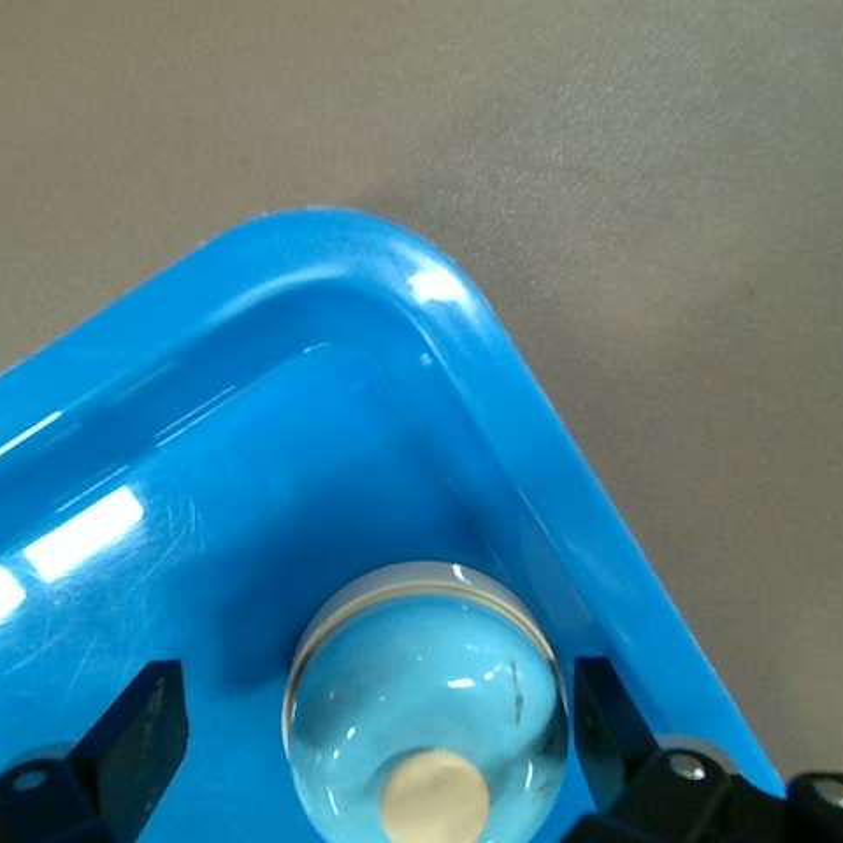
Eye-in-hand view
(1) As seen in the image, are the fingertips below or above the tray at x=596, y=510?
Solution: below
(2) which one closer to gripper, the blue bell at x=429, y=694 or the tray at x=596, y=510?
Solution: the blue bell
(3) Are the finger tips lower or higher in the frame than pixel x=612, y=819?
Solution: higher
